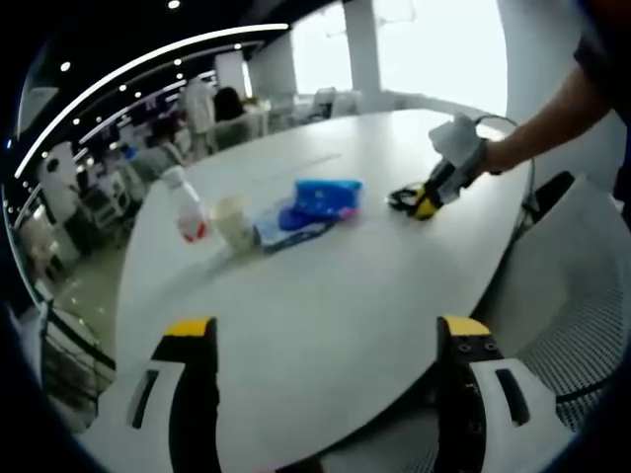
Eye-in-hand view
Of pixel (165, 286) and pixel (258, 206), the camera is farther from pixel (258, 206).
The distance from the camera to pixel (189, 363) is 6.4 centimetres.
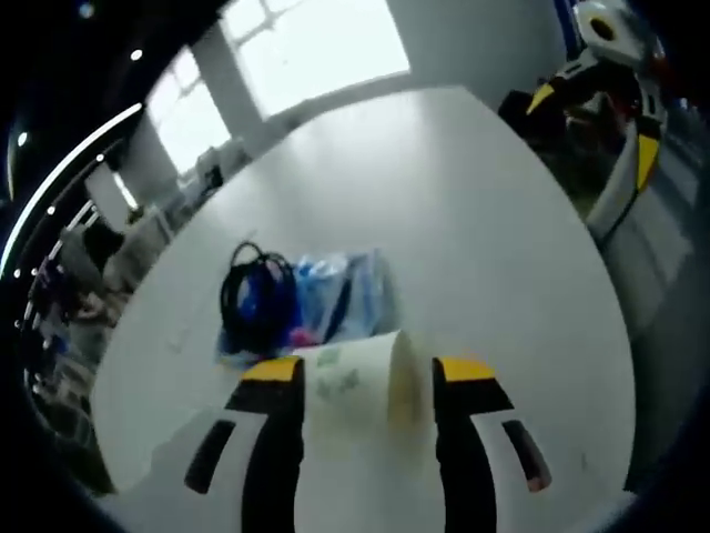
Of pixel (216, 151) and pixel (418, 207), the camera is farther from pixel (216, 151).
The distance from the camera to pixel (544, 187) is 26.1 centimetres.
